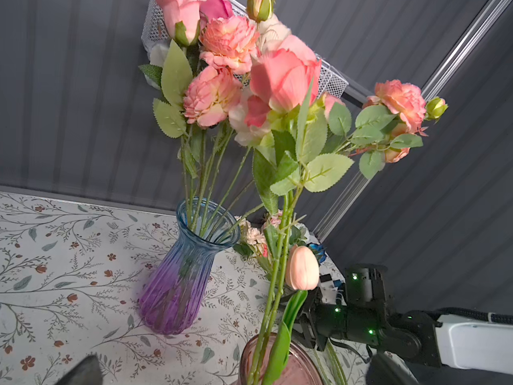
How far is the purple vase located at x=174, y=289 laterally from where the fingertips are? Left 3.5 in.
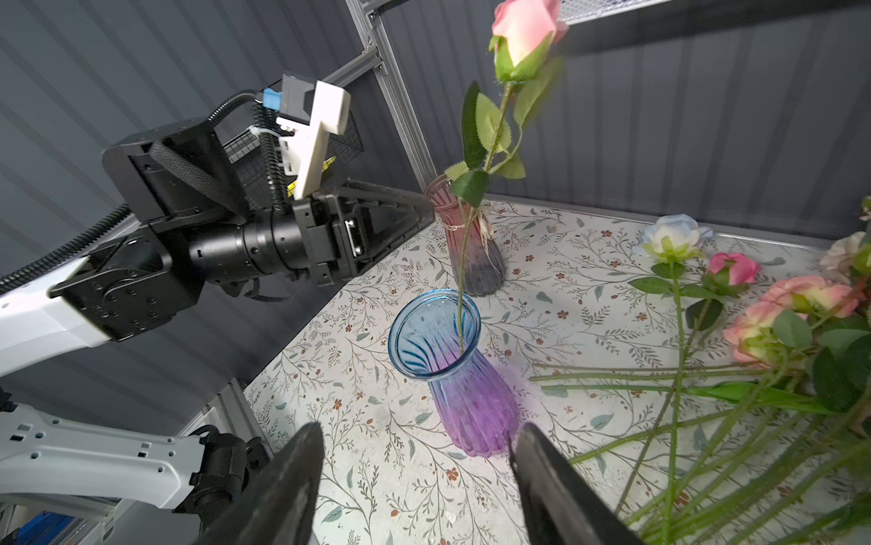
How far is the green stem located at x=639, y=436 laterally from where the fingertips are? Right 10.1 in.
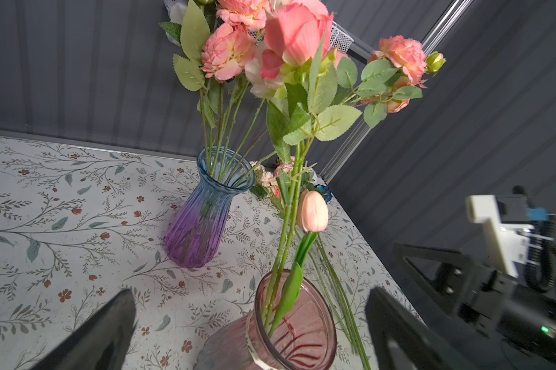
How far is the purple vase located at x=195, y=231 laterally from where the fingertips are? Left 3.6 in.
